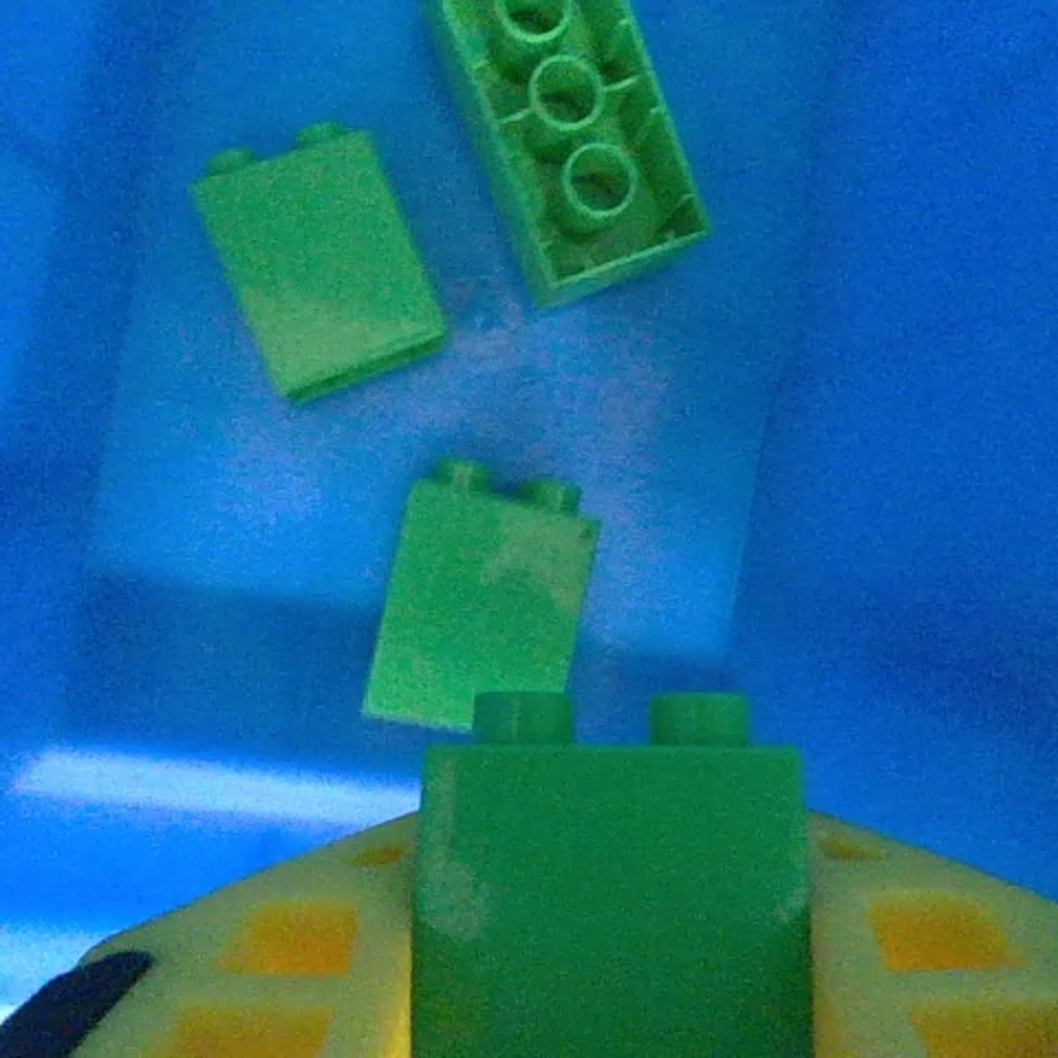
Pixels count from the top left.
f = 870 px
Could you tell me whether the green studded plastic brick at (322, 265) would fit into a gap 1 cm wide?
no
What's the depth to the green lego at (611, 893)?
around 6.7 cm
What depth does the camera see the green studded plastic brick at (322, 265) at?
around 14.8 cm
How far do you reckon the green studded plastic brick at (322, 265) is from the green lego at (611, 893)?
around 12.1 cm
